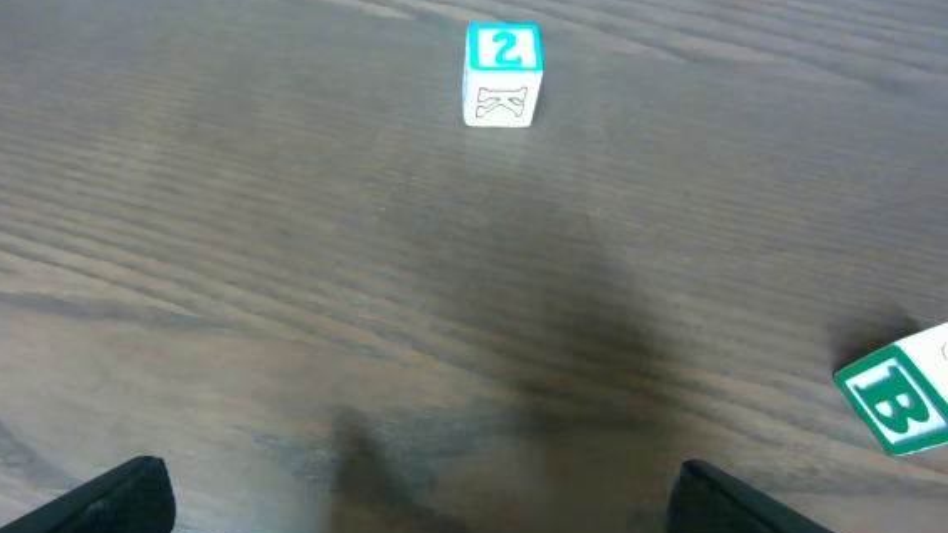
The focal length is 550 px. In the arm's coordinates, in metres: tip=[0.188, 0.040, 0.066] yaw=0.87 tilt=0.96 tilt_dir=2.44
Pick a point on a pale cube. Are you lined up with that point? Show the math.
Pale cube: at (503, 44)
Spot straight below the gripper: (413, 531)
Gap right in the picture ≈ 0.034 m
Gap up in the picture ≈ 0.178 m
Picture right, in the arm's axes = (cos(yaw), sin(yaw)) = (cos(0.87), sin(0.87)) = (0.645, 0.764)
Picture up, in the arm's axes = (-sin(yaw), cos(yaw)) = (-0.764, 0.645)
Move = gap right · picture right + gap up · picture up = 0.034 · (0.645, 0.764) + 0.178 · (-0.764, 0.645) = (-0.114, 0.141) m
New position = tip + move = (0.188, 0.040) + (-0.114, 0.141) = (0.074, 0.181) m
Length of the move = √((-0.114)² + 0.141²) = 0.181 m
Lined up (within 0.02 m)? 0.181 ≥ 0.02, so no
